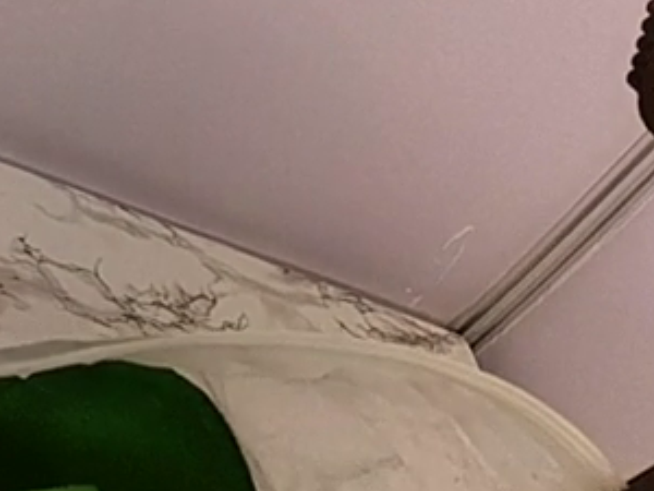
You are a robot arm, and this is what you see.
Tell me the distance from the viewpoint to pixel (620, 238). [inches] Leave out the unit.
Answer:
27.2
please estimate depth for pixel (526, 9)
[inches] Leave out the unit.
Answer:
21.3
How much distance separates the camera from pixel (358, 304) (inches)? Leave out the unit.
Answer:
25.4
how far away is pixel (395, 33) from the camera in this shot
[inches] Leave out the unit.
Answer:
20.7
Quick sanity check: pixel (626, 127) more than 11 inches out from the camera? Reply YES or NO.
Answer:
YES
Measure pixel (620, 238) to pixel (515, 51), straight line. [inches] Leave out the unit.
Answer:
9.3
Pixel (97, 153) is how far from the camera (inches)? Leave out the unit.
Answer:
20.5
